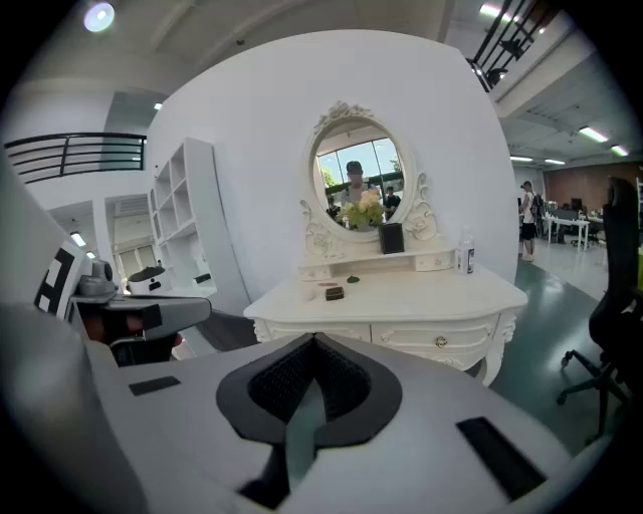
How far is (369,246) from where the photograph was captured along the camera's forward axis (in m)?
0.729

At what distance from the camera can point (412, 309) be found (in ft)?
1.205

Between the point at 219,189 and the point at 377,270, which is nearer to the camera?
the point at 377,270

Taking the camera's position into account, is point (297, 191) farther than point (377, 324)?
Yes

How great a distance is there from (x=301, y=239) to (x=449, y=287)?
717mm

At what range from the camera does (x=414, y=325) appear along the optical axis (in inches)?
13.48

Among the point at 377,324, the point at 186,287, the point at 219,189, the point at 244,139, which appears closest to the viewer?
the point at 377,324

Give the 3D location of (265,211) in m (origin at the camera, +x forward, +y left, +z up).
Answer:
(0.880, 0.332, 0.291)

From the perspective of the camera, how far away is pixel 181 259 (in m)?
1.216

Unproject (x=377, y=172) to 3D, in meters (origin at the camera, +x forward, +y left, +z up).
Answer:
(0.645, -0.274, 0.415)

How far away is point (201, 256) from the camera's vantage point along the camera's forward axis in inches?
50.58

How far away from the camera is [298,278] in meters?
0.826

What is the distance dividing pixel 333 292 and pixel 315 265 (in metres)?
0.198

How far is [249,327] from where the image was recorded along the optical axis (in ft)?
2.029

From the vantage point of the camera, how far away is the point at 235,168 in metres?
0.868

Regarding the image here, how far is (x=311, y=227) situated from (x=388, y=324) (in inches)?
23.37

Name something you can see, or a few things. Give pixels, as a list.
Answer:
- oval mirror (357, 180)

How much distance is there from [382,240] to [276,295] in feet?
1.710
